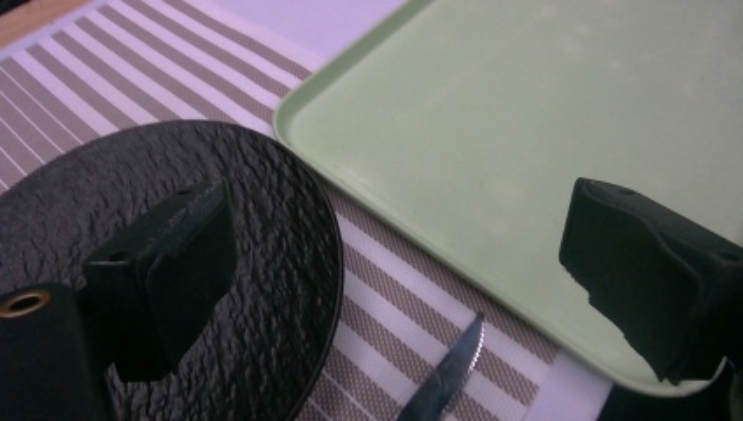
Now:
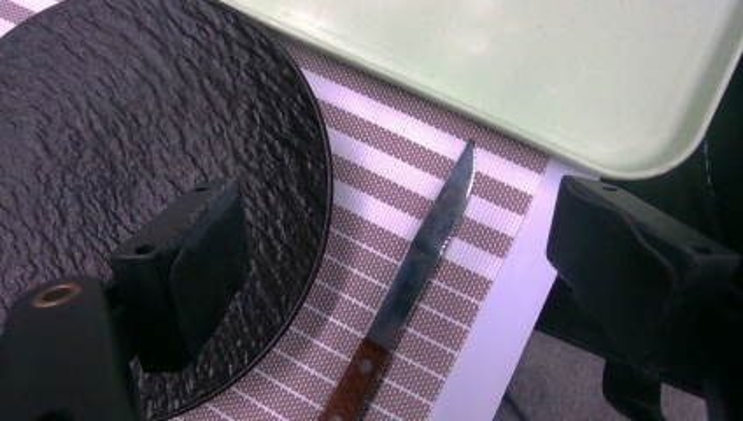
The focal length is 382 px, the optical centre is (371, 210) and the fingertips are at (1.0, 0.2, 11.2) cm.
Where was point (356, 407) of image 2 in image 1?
out of view
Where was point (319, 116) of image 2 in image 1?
[340, 257]
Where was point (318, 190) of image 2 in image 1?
[321, 327]
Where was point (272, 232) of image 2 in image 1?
[263, 359]
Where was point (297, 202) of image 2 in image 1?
[297, 334]
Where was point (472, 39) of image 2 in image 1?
[494, 221]
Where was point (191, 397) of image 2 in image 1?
out of view
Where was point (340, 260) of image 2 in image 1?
[324, 409]
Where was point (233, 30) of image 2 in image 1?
[288, 170]
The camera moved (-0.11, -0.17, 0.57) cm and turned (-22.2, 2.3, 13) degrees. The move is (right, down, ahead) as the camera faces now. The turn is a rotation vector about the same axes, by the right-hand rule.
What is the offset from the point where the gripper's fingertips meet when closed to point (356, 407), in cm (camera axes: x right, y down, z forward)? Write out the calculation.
In image 1: out of view, so can't triangulate
Depth by eye ≈ 16.9 cm
Right of the camera = (x - centre x) × depth / focal length = (356 - 371) × 16.9 / 382 = -0.7 cm
Down from the camera = (y - centre y) × depth / focal length = (407 - 210) × 16.9 / 382 = 8.7 cm
From the fingertips = (right, down, depth) - fingertips = (-0.7, 8.7, 16.9) - (1.0, 0.2, 11.2) = (-1.7, 8.5, 5.7) cm
Is that point where the fingertips would close? no
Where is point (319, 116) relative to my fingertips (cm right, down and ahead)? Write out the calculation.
In image 1: (340, 257)
Lens distortion: small
Corrected for the turn = (340, 257) rotated by (22.2, -2.3, -13) degrees = (318, 115)
Disparity in x = 318 - 319 = -1 px, too small to triangulate
Depth by eye ≈ 17.3 cm
Right of the camera = (x - centre x) × depth / focal length = (319 - 371) × 17.3 / 382 = -2.4 cm
Down from the camera = (y - centre y) × depth / focal length = (116 - 210) × 17.3 / 382 = -4.3 cm
From the fingertips = (right, down, depth) - fingertips = (-2.4, -4.3, 17.3) - (1.0, 0.2, 11.2) = (-3.4, -4.5, 6.1) cm
Is that point where the fingertips would close? no
